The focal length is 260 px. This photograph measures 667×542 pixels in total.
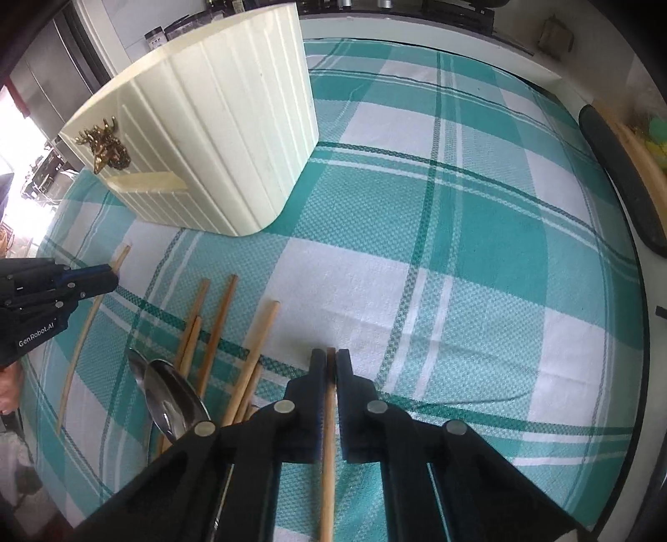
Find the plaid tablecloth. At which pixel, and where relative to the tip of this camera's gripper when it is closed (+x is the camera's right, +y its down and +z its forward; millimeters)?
[458,292], offset (75, -34, 7)

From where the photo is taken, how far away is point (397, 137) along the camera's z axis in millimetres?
187

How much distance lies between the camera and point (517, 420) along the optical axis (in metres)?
0.104

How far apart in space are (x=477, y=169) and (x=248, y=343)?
0.213 metres

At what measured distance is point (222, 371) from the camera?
13.4cm

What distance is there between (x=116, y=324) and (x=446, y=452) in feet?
0.744

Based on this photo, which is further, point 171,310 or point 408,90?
point 408,90

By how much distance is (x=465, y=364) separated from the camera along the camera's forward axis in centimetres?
12.1

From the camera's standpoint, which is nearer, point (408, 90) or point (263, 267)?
point (263, 267)

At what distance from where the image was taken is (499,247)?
5.61 inches

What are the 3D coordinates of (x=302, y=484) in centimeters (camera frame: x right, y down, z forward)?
(-1.4, 10.6, 10.8)

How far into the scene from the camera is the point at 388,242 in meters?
0.152

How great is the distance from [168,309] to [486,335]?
204mm

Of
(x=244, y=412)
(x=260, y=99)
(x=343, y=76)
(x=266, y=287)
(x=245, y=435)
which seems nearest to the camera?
(x=245, y=435)

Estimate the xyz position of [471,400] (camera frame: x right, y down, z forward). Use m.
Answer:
(0.078, 0.062, 0.115)

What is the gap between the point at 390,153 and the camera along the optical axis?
0.180 m

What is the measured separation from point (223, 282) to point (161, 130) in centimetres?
10.1

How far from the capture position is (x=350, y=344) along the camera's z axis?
13.3 centimetres
